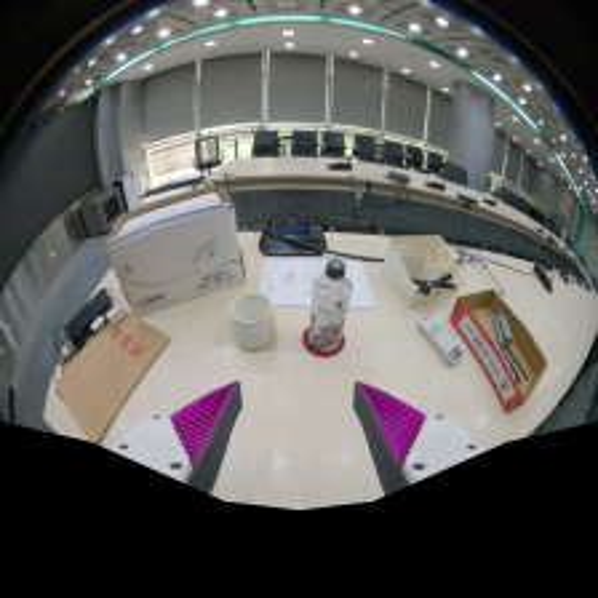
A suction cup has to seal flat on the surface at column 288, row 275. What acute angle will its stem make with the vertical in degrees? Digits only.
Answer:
0
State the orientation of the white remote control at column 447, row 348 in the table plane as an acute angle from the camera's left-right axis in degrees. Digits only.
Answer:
64
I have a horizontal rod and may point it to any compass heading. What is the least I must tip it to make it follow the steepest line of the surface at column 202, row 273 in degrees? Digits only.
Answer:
87
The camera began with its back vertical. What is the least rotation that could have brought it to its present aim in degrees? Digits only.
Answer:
43
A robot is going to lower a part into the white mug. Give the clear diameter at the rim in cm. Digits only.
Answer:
7.6
